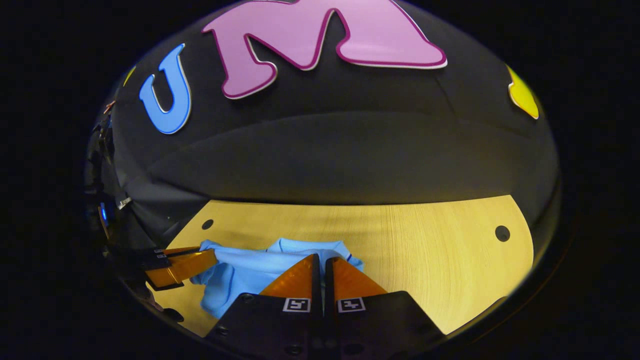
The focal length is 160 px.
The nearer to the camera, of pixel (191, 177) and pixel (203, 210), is pixel (191, 177).
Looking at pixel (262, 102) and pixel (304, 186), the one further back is pixel (304, 186).
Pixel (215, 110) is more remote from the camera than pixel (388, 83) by six centimetres.
